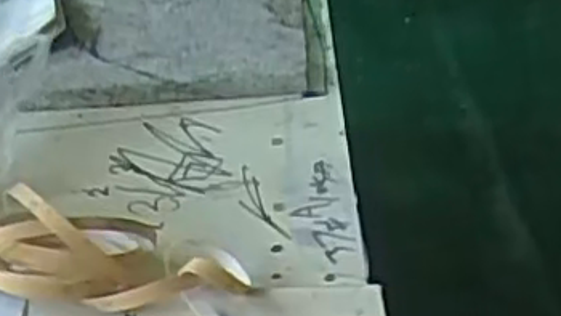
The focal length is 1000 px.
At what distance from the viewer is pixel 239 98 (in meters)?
0.973

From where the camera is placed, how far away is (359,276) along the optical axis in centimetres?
76.0

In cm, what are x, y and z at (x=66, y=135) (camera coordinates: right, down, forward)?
(-20.3, -2.2, 93.9)

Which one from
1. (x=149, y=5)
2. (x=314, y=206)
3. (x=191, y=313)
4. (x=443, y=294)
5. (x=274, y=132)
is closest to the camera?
(x=191, y=313)

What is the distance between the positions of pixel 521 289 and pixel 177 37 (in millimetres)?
918

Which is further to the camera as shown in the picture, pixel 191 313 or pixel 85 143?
pixel 85 143

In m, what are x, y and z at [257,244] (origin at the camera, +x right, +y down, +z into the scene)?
(-0.019, 0.069, 0.800)

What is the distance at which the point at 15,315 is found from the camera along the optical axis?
2.292ft

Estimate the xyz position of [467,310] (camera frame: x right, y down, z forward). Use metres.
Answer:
(0.300, 0.248, 1.682)

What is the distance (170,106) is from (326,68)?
0.166 meters

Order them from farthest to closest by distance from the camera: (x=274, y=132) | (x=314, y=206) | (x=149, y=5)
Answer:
1. (x=149, y=5)
2. (x=274, y=132)
3. (x=314, y=206)

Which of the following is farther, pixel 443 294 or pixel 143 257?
pixel 443 294

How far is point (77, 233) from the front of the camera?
0.698 metres

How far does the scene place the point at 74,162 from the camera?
0.920 meters

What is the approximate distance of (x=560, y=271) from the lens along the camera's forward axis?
5.852ft

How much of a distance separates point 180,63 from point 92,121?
108mm

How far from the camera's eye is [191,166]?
2.941 feet

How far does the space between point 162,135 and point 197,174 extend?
2.96 inches

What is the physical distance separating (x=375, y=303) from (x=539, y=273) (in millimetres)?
1125

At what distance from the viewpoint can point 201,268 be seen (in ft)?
2.275

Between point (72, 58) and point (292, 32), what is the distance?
0.224m

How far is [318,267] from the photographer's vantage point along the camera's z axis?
77.5 cm

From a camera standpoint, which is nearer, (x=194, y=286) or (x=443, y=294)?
(x=194, y=286)
